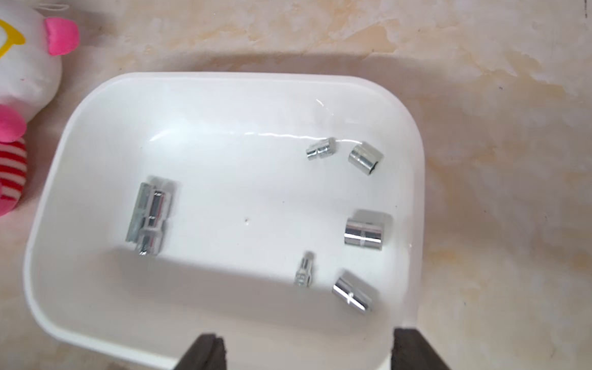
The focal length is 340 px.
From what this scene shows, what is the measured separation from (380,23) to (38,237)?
11.66 inches

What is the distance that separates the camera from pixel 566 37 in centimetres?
24.5

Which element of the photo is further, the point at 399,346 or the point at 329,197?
the point at 329,197

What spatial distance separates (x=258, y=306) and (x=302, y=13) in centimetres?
23.4

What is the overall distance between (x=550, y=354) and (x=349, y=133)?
180 mm

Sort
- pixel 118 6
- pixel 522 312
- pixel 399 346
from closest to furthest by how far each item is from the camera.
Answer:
pixel 399 346 → pixel 522 312 → pixel 118 6

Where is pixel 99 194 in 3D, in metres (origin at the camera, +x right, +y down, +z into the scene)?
(-0.157, 0.006, 0.278)

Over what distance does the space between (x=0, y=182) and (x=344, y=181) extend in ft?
0.92

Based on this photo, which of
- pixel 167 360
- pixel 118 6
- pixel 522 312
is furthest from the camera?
pixel 118 6

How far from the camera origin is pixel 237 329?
0.838 ft

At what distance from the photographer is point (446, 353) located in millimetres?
222

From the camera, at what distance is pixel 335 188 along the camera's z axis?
25.8 cm

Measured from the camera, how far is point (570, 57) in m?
0.24

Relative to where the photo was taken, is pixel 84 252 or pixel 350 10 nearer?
pixel 84 252

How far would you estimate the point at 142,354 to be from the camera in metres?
0.20

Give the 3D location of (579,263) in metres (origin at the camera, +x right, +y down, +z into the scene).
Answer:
(0.179, 0.046, 0.215)

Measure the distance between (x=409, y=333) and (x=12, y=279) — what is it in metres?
0.36

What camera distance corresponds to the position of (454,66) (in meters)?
0.26

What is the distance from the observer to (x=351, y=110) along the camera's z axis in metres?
0.23

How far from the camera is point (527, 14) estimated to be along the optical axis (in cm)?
25.5

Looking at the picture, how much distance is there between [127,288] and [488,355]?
0.26 m

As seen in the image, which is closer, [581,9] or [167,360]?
[167,360]

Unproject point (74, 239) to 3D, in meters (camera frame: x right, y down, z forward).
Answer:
(-0.163, 0.037, 0.259)
